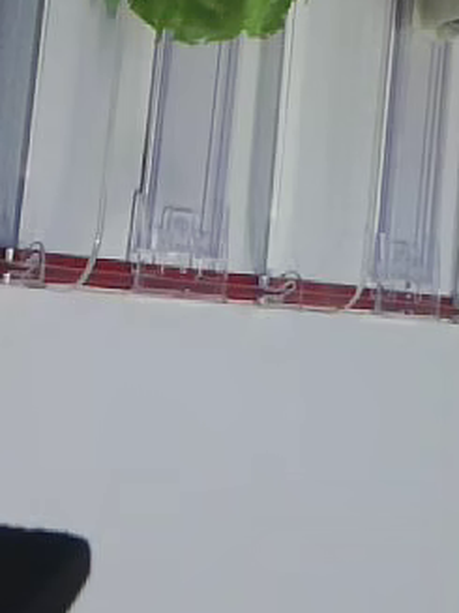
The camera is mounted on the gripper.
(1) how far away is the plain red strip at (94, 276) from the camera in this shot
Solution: 33.5 cm, roughly.
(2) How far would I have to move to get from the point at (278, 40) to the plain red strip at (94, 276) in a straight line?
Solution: About 13.0 cm, straight-line.
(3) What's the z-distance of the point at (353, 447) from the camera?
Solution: Depth: 41.5 cm.
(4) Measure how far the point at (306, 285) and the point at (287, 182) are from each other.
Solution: Estimated: 4.5 cm.
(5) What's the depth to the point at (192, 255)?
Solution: Its depth is about 35.9 cm.
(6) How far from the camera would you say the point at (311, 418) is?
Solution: It's 40.0 cm away.
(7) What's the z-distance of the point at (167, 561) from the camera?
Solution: Depth: 36.4 cm.
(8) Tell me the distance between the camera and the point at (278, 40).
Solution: Its depth is about 37.8 cm.
